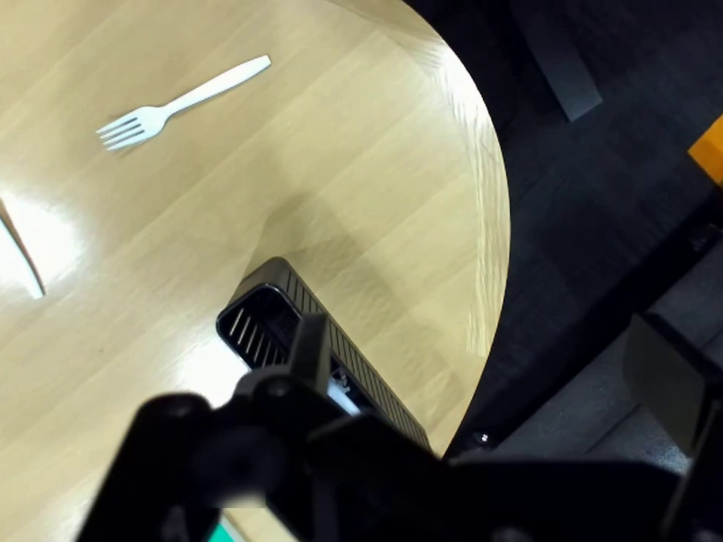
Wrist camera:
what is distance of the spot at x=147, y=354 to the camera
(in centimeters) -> 55.3 centimeters
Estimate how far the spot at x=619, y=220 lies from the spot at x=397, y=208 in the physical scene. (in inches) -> 31.0 inches
